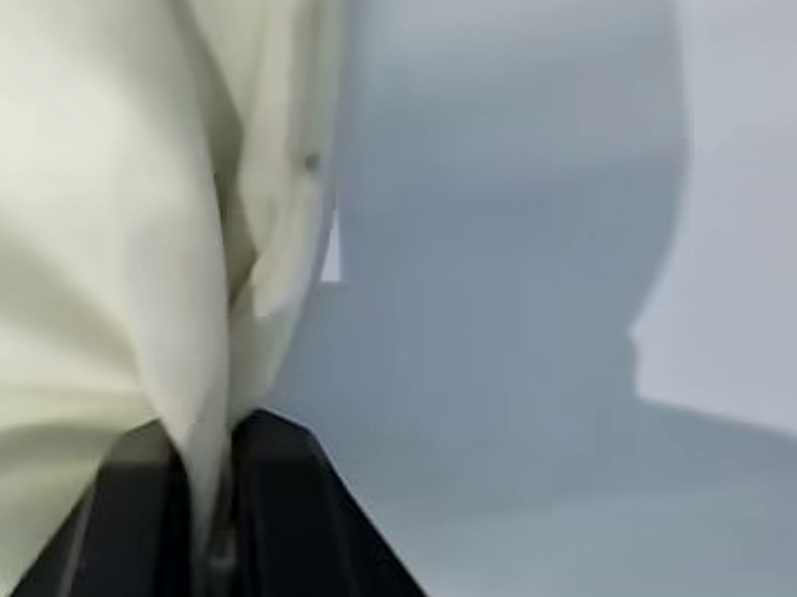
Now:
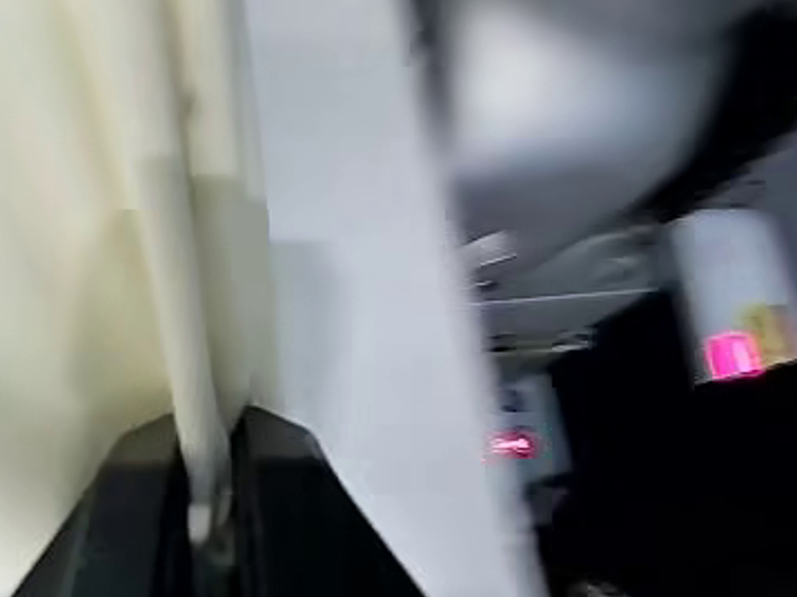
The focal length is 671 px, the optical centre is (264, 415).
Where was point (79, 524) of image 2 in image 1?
on the gripper
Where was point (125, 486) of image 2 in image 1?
on the gripper
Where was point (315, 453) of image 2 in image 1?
on the gripper
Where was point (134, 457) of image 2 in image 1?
on the gripper
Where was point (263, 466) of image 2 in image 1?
on the gripper
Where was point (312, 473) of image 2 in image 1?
on the gripper
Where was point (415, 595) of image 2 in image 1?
on the gripper
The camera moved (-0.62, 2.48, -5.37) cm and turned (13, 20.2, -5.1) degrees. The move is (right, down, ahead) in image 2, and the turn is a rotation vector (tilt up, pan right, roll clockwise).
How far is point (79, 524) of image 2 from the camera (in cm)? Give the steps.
In image 1: it moves with the camera, so can't triangulate
Estimated depth ≈ 6.8 cm
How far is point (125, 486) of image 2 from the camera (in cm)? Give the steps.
In image 1: it moves with the camera, so can't triangulate
Estimated depth ≈ 7.1 cm
